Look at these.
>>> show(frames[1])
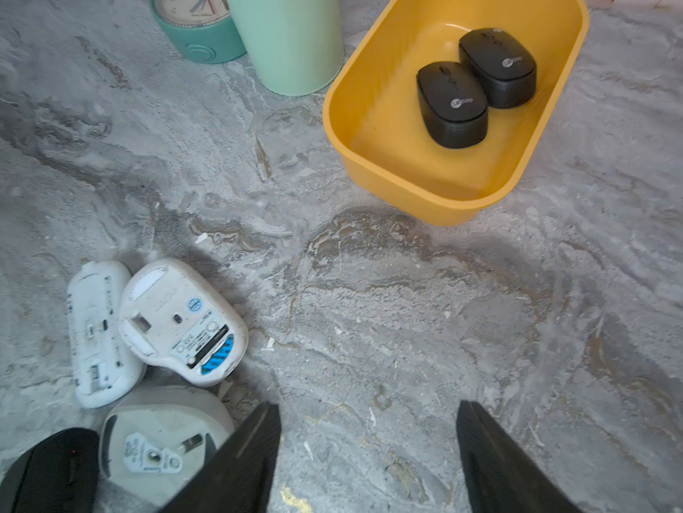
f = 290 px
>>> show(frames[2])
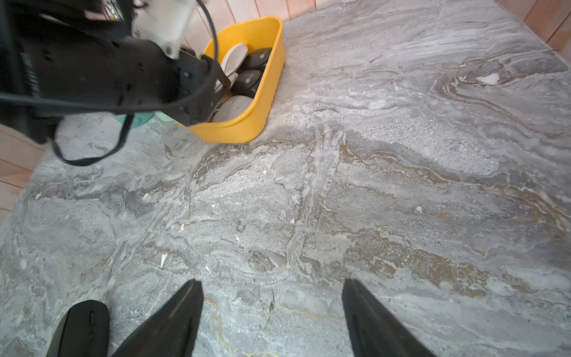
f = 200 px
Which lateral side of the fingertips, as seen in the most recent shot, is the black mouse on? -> left
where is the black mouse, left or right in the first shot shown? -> right
